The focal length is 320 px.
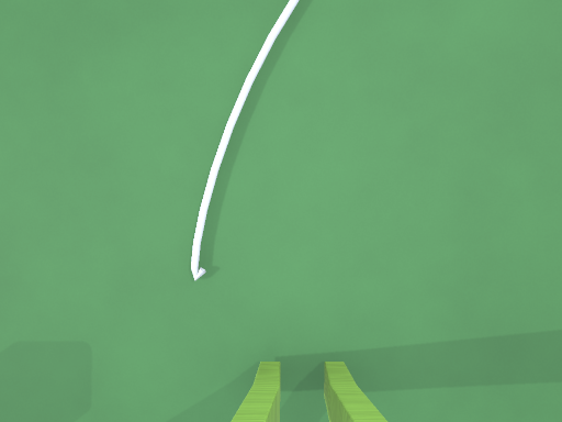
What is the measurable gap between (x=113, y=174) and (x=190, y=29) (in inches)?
2.97

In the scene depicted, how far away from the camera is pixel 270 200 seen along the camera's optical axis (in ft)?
0.492

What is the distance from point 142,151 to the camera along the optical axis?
0.491ft

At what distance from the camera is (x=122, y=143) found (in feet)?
0.491

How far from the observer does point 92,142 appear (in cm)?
15.0

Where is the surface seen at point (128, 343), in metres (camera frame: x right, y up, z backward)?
(-0.075, -0.065, -0.157)

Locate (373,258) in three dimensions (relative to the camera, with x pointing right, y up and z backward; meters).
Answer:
(0.044, -0.023, -0.151)

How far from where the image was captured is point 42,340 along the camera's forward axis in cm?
15.8

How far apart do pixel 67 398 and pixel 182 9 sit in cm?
19.6

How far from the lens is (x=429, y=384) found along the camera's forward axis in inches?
6.10

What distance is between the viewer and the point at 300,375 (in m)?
0.156

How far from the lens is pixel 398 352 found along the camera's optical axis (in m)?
0.154

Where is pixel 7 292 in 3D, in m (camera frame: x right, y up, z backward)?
(-0.134, -0.040, -0.157)

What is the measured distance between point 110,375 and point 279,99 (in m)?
0.157

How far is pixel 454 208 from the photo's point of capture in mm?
148
